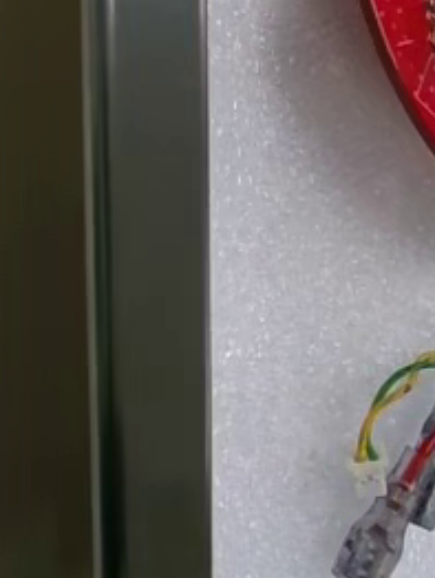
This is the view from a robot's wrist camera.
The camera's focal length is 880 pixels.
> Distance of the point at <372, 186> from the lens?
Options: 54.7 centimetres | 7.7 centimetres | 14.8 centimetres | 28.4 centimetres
14.8 centimetres
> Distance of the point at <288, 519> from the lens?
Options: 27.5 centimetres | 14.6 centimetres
14.6 centimetres
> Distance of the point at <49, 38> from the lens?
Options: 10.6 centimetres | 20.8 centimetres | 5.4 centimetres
10.6 centimetres
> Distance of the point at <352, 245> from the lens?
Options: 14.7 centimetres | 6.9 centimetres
14.7 centimetres
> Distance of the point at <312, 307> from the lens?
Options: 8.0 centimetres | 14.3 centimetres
14.3 centimetres
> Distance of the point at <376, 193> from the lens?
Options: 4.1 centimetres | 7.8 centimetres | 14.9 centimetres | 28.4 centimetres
14.9 centimetres
